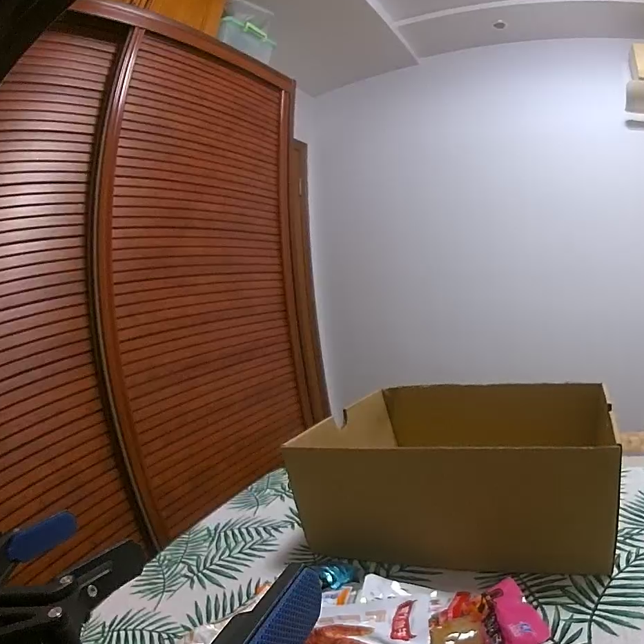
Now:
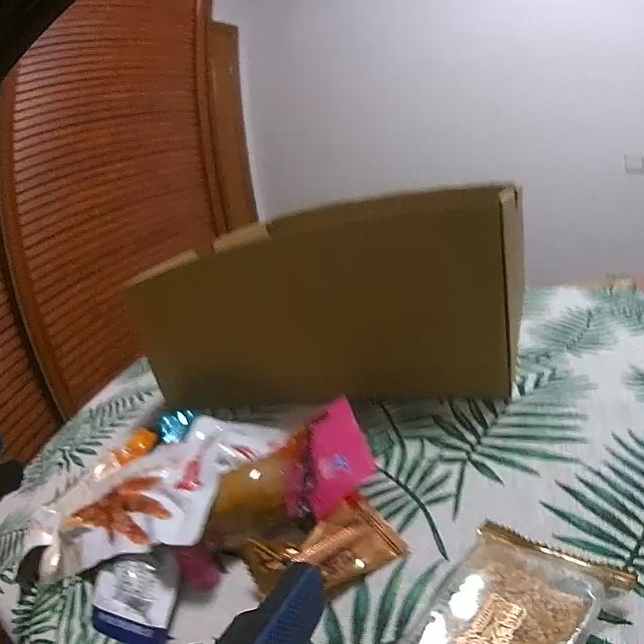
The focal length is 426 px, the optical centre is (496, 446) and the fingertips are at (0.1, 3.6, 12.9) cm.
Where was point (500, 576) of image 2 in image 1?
out of view
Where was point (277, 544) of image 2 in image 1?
out of view
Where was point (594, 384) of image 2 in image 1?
out of view
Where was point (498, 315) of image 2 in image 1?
[612, 520]
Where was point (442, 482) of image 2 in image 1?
[577, 636]
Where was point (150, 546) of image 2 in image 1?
out of view
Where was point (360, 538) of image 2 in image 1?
out of view
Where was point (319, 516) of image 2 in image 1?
out of view
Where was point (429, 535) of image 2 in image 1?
out of view
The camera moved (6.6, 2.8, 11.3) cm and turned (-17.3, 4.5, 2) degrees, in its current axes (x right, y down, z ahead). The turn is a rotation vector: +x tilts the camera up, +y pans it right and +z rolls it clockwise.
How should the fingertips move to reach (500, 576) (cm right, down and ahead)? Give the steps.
In image 1: out of view, so can't triangulate
Depth ≈ 14.1 cm
Right of the camera = (x − centre x) × depth ÷ focal length = (500 − 496) × 14.1 ÷ 426 = 0.1 cm
Down from the camera = (y − centre y) × depth ÷ focal length = (576 − 446) × 14.1 ÷ 426 = 4.3 cm
From the fingertips = (right, down, depth) − fingertips = (0.1, 4.3, 14.1) − (0.1, 3.6, 12.9) = (0.0, 0.7, 1.2) cm
If I closed now, would that point be between the fingertips? maybe
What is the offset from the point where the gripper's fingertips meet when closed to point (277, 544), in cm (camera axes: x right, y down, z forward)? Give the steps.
In image 1: out of view, so can't triangulate
Depth ≈ 15.9 cm
Right of the camera ≈ -9.2 cm
Down from the camera ≈ 4.1 cm
From the fingertips = (right, down, depth) − fingertips = (-9.2, 4.1, 15.9) − (0.1, 3.6, 12.9) = (-9.3, 0.5, 3.0) cm
If I closed now, would that point be between the fingertips? no
